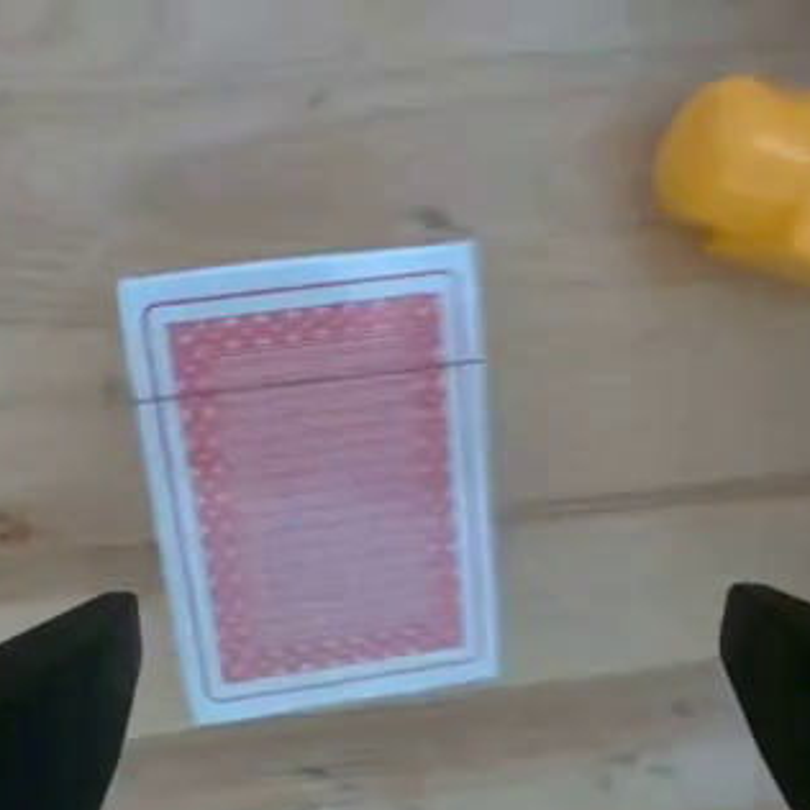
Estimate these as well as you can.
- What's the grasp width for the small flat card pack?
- 7.5 cm
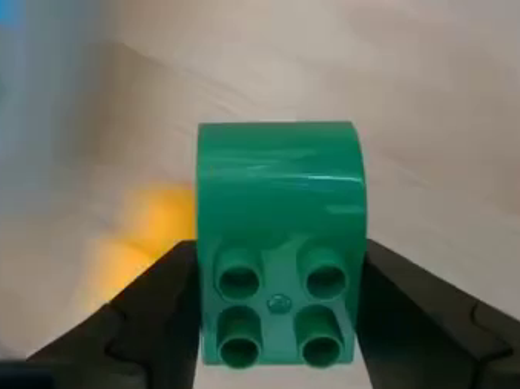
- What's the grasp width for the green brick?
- 3.1 cm
